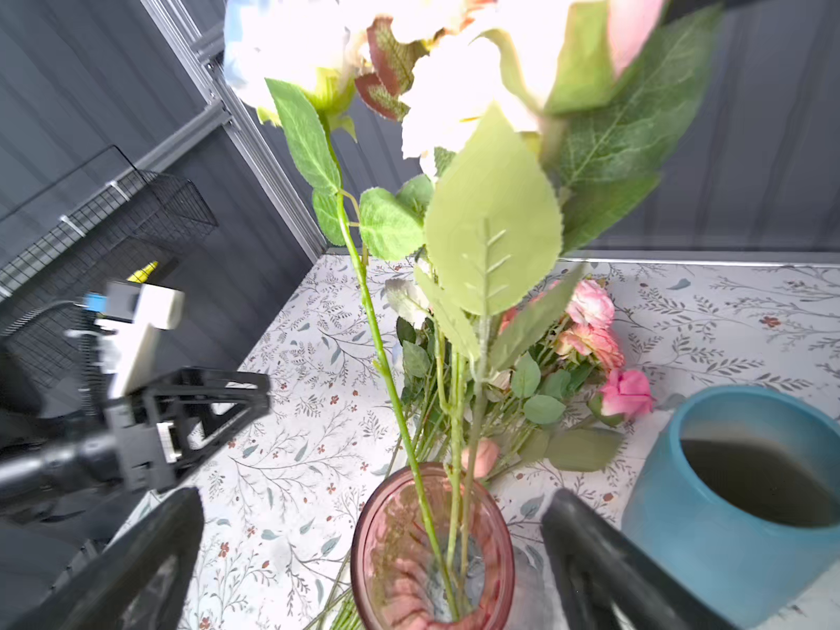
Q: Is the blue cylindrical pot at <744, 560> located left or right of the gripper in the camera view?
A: right
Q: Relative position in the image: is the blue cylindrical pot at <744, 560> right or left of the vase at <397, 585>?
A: right
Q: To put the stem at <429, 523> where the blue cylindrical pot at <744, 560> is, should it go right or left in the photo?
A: right
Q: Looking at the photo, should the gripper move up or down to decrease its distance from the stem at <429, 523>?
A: down
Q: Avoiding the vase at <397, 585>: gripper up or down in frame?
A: up
